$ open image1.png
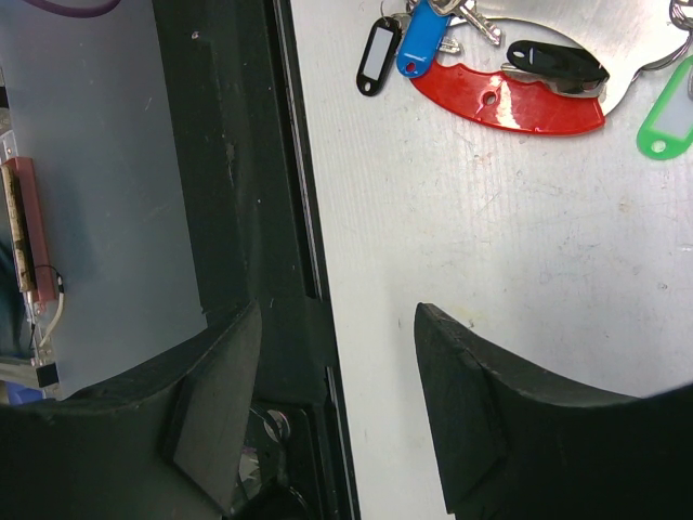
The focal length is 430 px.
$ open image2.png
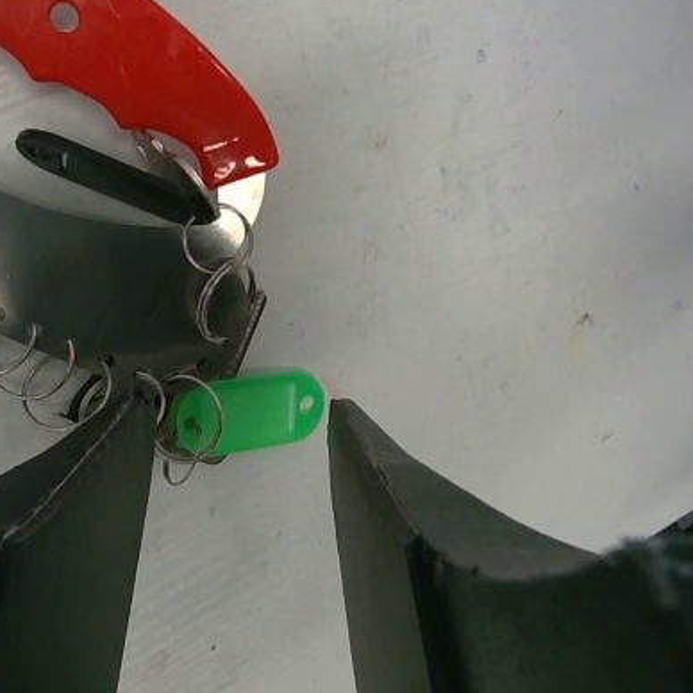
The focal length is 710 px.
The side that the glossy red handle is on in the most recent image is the left.
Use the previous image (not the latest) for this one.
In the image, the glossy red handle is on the right.
